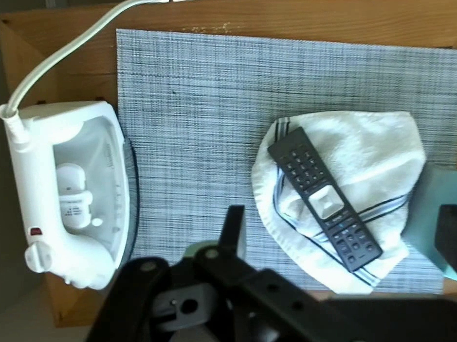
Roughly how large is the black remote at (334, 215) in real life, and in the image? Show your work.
Real size ~ 18.5 cm
Edge pixels: (283, 137), (366, 263)
Size in pixels = sqrt((366 - 283)**2 + (263 - 137)**2) = 151 px
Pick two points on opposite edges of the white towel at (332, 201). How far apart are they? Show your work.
Real size ~ 18.9 cm
Edge pixels: (255, 200), (407, 203)
Size in pixels = sqrt((407 - 255)**2 + (203 - 200)**2) = 152 px
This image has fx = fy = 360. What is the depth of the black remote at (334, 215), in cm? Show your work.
Distance from the camera = focal length * real size / size in pixels = 360 * 18.5 / 151 = 44.1 cm
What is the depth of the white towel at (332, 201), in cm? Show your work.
Distance from the camera = focal length * real size / size in pixels = 360 * 18.9 / 152 = 44.8 cm
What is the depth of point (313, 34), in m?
0.449
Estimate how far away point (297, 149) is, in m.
0.430
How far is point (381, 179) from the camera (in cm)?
44.8
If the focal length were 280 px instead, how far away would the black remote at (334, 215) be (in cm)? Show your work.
Distance from the camera = focal length * real size / size in pixels = 280 * 18.5 / 151 = 34.3 cm
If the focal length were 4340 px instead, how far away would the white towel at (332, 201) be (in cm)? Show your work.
Distance from the camera = focal length * real size / size in pixels = 4340 * 18.9 / 152 = 539.6 cm
